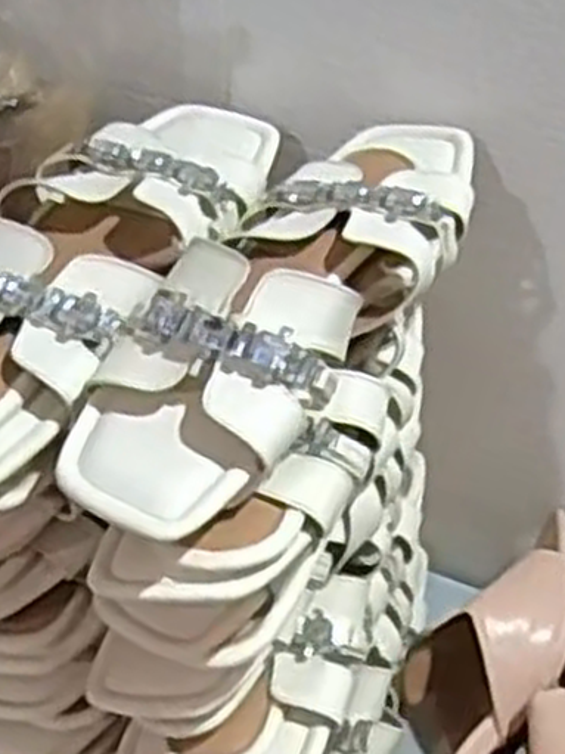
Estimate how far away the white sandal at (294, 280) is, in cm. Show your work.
Edges: (436, 126), (104, 520)
Real size: about 22.0 cm
Size in the image = sqrt((436 - 104)^2 + (520 - 126)^2) = 515 px
Focal length: about 1150 px
Distance from the camera = focal length * real size / size in the image = 1150 * 22.0 / 515 = 49.1 cm
